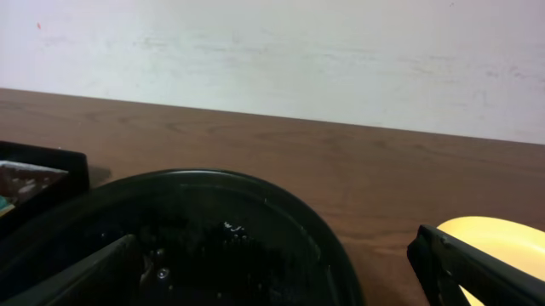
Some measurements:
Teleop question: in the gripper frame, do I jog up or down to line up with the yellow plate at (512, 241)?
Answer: down
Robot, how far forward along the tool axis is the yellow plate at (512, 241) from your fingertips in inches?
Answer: approximately 6.5 inches
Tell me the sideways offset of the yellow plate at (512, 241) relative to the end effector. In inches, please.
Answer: right by 10.6 inches
